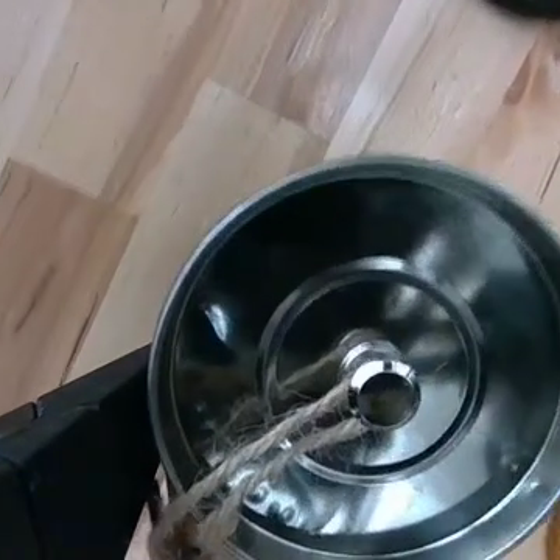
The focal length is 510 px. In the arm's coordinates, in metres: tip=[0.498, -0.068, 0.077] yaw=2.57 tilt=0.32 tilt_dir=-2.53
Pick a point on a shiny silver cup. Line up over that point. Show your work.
Shiny silver cup: pixel (374, 366)
Going straight down, the gripper lands at: (361, 371)
Gap right in the picture: about -0.004 m
Gap up in the picture: about 0.007 m
Picture right, in the arm's axes = (cos(yaw), sin(yaw)) = (cos(2.57), sin(2.57)) = (-0.841, 0.541)
Picture up, in the arm's axes = (-sin(yaw), cos(yaw)) = (-0.541, -0.841)
Move = gap right * picture right + gap up * picture up = -0.004 * (-0.841, 0.541) + 0.007 * (-0.541, -0.841) = (0.000, -0.008) m
Goal = tip + move = (0.498, -0.068) + (0.000, -0.008) = (0.498, -0.076) m
Distance to move = sqrt(0.000^2 + (-0.008)^2) = 0.008 m
Lined up already (within 0.02 m)? 0.008 < 0.02, so yes
